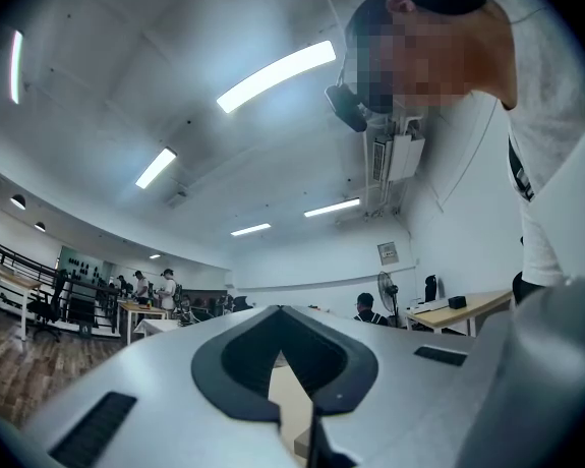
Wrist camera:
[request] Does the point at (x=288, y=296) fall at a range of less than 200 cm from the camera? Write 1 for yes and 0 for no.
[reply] 0
